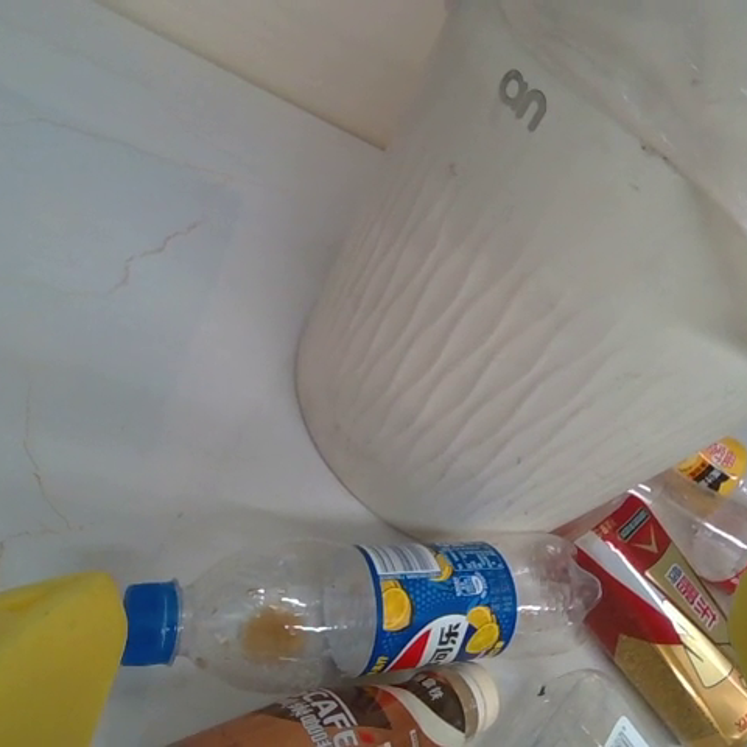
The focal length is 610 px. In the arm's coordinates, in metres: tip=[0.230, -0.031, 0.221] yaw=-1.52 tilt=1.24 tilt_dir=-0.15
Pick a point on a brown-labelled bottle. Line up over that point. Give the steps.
Brown-labelled bottle: pixel (338, 716)
Where the gripper would land: below the image
Offset right in the image ≈ 0.051 m
Offset up in the image ≈ 0.022 m
Image right, in the arm's axes = (cos(yaw), sin(yaw)) = (cos(-1.52), sin(-1.52)) = (0.051, -0.999)
Image up, in the arm's axes = (-sin(yaw), cos(yaw)) = (0.999, 0.051)
Move = offset right * image right + offset up * image up = 0.051 * (0.051, -0.999) + 0.022 * (0.999, 0.051) = (0.025, -0.050) m
Goal = tip + move = (0.230, -0.031) + (0.025, -0.050) = (0.255, -0.081) m
Length of the move = sqrt(0.025^2 + (-0.050)^2) = 0.056 m
Lined up before moving (within 0.02 m)? 0.056 >= 0.02, so no
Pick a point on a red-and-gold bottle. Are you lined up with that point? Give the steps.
Red-and-gold bottle: pixel (665, 599)
Where the gripper would land: below the image
Offset right in the image ≈ 0.236 m
Offset up in the image ≈ 0.097 m
Image right, in the arm's axes = (cos(yaw), sin(yaw)) = (cos(-1.52), sin(-1.52)) = (0.051, -0.999)
Image up, in the arm's axes = (-sin(yaw), cos(yaw)) = (0.999, 0.051)
Move = offset right * image right + offset up * image up = 0.236 * (0.051, -0.999) + 0.097 * (0.999, 0.051) = (0.109, -0.231) m
Goal = tip + move = (0.230, -0.031) + (0.109, -0.231) = (0.339, -0.262) m
Length of the move = sqrt(0.109^2 + (-0.231)^2) = 0.255 m
Lined up (within 0.02 m)? 0.255 >= 0.02, so no
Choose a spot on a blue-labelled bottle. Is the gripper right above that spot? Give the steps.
Blue-labelled bottle: pixel (369, 607)
Where the gripper would land: below the image
Offset right in the image ≈ 0.059 m
Offset up in the image ≈ 0.064 m
Image right, in the arm's axes = (cos(yaw), sin(yaw)) = (cos(-1.52), sin(-1.52)) = (0.051, -0.999)
Image up, in the arm's axes = (-sin(yaw), cos(yaw)) = (0.999, 0.051)
Move = offset right * image right + offset up * image up = 0.059 * (0.051, -0.999) + 0.064 * (0.999, 0.051) = (0.067, -0.056) m
Goal = tip + move = (0.230, -0.031) + (0.067, -0.056) = (0.297, -0.087) m
Length of the move = sqrt(0.067^2 + (-0.056)^2) = 0.087 m
Lined up (within 0.02 m)? 0.087 >= 0.02, so no
